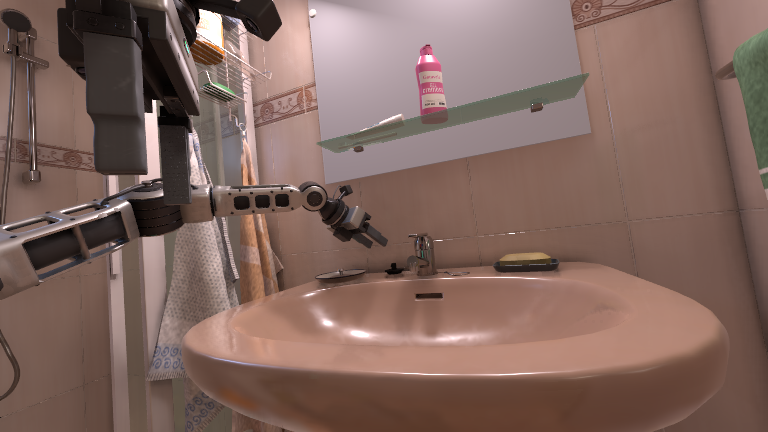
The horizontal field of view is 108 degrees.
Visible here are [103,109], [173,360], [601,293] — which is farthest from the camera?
[173,360]

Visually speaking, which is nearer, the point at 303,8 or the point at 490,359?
the point at 490,359

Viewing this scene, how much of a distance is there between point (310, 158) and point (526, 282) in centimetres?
70.7

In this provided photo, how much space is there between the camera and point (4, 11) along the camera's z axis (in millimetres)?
1007

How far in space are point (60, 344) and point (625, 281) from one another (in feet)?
5.957

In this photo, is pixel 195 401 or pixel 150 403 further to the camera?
pixel 195 401

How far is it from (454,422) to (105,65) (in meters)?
0.305

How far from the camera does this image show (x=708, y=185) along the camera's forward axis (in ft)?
1.876

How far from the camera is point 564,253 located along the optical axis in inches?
25.90

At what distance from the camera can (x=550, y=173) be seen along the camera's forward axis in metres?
0.672

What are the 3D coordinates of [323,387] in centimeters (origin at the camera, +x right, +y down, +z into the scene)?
(-5.0, 14.1, 23.2)

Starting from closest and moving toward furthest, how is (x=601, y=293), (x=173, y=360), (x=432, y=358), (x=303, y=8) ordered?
(x=432, y=358)
(x=601, y=293)
(x=173, y=360)
(x=303, y=8)

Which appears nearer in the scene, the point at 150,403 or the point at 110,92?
the point at 110,92

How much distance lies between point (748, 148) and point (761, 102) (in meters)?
0.204

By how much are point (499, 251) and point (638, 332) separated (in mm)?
475

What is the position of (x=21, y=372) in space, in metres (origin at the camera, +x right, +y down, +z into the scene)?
(-1.302, 0.562, 1.017)

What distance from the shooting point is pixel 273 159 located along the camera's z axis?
3.181 feet

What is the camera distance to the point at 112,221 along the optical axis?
1.430 ft

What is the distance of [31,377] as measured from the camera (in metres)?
1.036

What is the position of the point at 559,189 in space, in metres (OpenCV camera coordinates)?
(0.412, -0.062, 0.665)

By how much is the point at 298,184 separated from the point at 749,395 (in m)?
1.147

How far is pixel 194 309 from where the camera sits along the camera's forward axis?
67.2cm

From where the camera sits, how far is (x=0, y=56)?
106.5 cm
